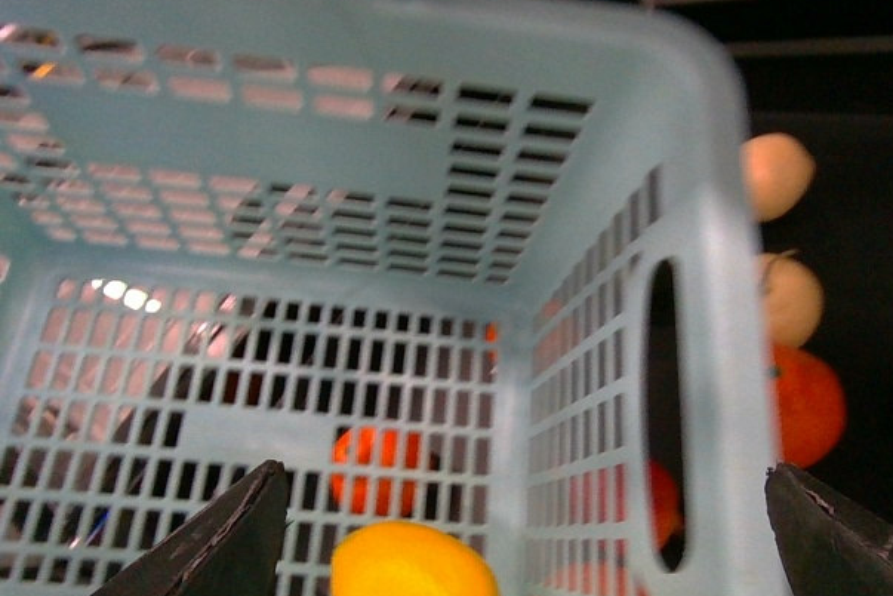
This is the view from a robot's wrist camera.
Query: With the gripper at the image centre, which of its sides is less likely to bump the orange located at (x=807, y=389), right or left?
Result: left
Query: To extend this photo's scene beyond the orange located at (x=807, y=389), continuing away from the gripper, should I add canvas on the left or right edge?
Result: right
